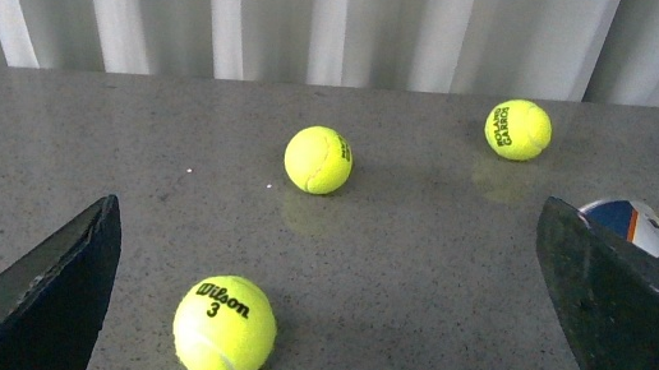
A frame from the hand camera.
[request] What's the z-distance of the yellow ball near <222, 320> from the camera, in millimetres? A rough figure will do. Tell me briefly.
[reply] Depth: 325 mm.
[request] Find the left/right offset of the yellow ball near <222, 320> relative to the tips of the gripper. (in millimetres) A rough figure will do. Tell me briefly.
[reply] Roughly 44 mm left for the yellow ball near <222, 320>.
